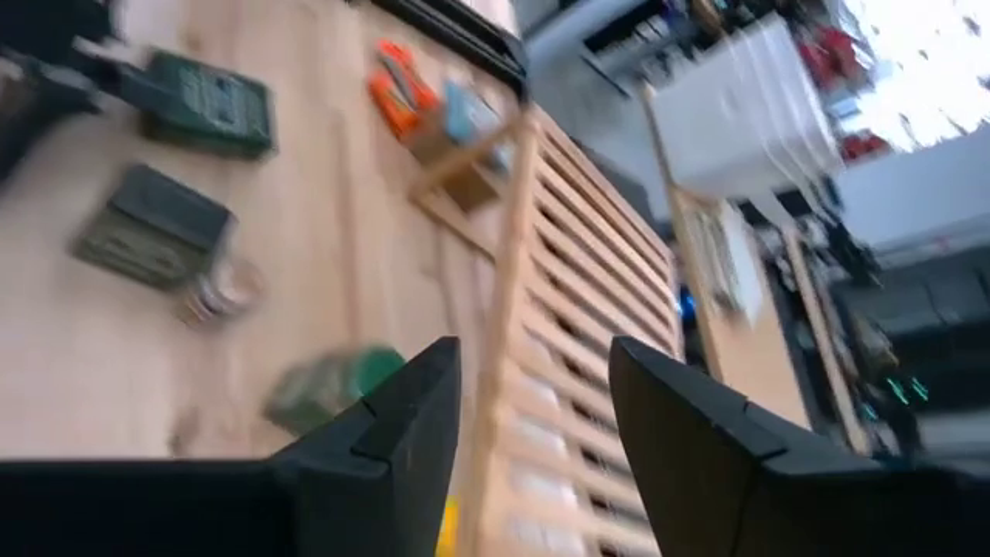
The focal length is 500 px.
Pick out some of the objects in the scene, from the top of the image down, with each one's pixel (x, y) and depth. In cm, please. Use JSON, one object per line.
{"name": "orange tool", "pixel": [402, 98], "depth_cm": 53.1}
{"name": "light blue object", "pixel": [467, 116], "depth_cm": 51.3}
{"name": "white plastic bin", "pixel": [747, 119], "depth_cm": 112.1}
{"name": "dark green box", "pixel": [160, 232], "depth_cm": 27.0}
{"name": "wooden dish rack", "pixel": [577, 268], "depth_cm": 39.2}
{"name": "small metal can", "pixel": [232, 287], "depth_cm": 35.4}

